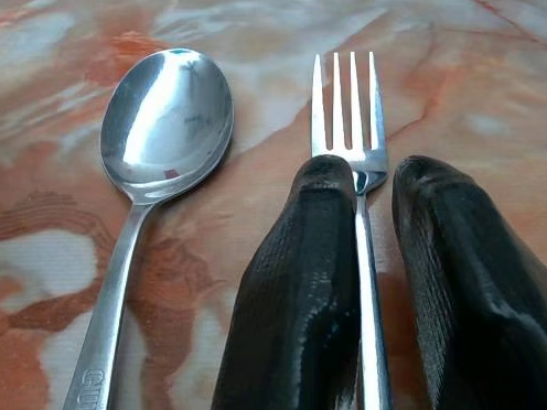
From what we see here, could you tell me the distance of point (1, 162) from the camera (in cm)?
15.1

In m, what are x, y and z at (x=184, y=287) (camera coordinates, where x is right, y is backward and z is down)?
(-0.021, -0.111, 0.020)

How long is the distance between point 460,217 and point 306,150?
0.076 metres

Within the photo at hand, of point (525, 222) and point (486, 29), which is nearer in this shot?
point (525, 222)

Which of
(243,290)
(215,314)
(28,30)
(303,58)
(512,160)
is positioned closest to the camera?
(243,290)

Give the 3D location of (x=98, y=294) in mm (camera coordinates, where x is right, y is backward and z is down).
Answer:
(-42, -111, 22)

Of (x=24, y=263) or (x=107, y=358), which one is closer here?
(x=107, y=358)

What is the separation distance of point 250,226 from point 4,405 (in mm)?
65

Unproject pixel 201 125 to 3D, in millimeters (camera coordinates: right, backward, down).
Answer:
(-21, -131, -23)

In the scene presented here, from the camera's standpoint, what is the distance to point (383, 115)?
0.496ft

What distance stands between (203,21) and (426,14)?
0.107 m

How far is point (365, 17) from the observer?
20.7 cm

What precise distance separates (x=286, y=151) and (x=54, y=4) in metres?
0.178

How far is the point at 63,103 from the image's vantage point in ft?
0.566

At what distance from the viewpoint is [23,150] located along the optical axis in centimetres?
15.4

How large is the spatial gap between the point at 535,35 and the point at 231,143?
0.146 metres

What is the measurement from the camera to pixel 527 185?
0.125 meters

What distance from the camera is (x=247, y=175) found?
5.33 inches

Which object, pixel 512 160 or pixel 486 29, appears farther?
pixel 486 29

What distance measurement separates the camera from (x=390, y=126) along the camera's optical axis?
147 millimetres

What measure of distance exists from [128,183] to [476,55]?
146 millimetres

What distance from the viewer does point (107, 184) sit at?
0.454ft

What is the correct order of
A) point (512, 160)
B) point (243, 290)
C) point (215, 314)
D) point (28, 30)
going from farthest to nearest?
point (28, 30) → point (512, 160) → point (215, 314) → point (243, 290)
